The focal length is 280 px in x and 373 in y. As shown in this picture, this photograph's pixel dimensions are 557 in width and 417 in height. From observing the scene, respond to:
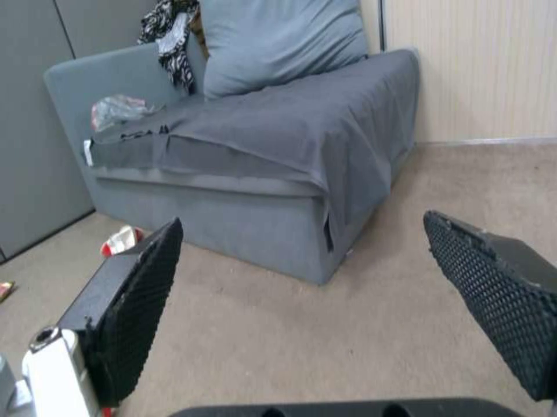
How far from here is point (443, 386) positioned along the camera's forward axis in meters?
0.408

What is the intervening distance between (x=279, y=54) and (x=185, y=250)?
0.612m

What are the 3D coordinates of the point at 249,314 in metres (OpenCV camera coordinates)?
(-0.055, 0.166, 0.617)

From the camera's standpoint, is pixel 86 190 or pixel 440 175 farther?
pixel 86 190

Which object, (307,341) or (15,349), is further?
(15,349)

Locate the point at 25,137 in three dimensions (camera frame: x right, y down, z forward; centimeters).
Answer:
(-111.8, -25.4, 127.2)

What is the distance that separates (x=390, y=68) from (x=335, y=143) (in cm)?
44.7

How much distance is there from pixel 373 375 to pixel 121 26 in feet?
5.736

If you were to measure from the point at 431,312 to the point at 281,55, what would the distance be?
80.2cm

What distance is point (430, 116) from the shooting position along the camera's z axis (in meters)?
1.090

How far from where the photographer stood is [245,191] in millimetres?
643

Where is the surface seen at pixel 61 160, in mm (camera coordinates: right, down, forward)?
(-1038, -191, 1380)

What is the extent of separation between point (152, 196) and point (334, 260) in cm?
65.4

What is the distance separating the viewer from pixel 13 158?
1247mm

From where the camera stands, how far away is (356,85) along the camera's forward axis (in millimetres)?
667

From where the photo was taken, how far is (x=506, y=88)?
93.1 cm

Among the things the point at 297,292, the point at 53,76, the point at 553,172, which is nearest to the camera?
the point at 297,292

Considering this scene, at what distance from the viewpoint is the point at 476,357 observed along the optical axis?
430mm

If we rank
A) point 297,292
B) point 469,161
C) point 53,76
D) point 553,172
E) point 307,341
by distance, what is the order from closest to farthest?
point 307,341 < point 297,292 < point 553,172 < point 469,161 < point 53,76

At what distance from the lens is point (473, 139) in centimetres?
103.7

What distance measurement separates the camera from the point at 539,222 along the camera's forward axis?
633 mm

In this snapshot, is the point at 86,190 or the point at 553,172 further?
the point at 86,190

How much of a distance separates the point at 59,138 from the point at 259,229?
1.246 meters
